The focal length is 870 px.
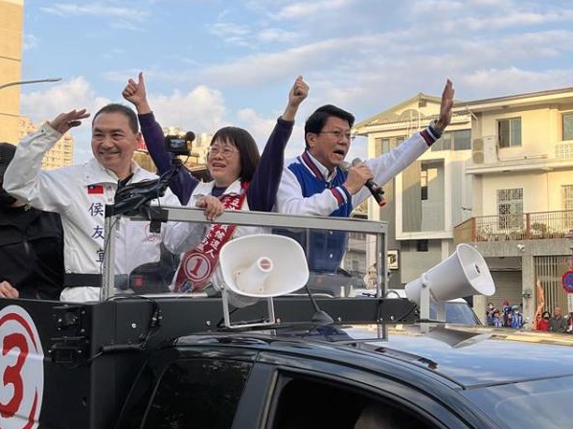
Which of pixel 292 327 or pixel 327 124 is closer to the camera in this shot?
pixel 292 327

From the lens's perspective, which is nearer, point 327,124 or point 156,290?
point 156,290

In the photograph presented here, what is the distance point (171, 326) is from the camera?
331 centimetres

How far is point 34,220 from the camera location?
5.05 metres

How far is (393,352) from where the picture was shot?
2.62 meters

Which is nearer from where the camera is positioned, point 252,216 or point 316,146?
point 252,216

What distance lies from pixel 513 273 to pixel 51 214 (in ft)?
113

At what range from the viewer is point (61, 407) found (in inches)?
124

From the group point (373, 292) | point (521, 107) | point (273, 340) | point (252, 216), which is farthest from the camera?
point (521, 107)

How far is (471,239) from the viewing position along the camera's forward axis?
38.1 m

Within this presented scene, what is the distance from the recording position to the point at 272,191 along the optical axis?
442 cm

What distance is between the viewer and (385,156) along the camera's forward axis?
5295mm

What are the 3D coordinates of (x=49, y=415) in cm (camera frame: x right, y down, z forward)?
(-88, 74, 320)

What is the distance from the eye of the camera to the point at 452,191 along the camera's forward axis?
4297 cm

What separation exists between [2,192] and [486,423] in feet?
12.0

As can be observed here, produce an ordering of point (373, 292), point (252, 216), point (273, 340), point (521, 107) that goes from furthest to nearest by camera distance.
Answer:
point (521, 107) → point (373, 292) → point (252, 216) → point (273, 340)

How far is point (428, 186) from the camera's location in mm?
44253

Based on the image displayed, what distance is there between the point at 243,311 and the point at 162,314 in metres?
0.40

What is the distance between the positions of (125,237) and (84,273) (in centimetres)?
73

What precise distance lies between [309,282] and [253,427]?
135 centimetres

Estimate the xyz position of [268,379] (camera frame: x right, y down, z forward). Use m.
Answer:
(-0.05, 0.50, 2.66)

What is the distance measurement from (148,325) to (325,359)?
2.99 ft

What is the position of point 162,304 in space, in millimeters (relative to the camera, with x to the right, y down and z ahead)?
(-471, 340, 3295)
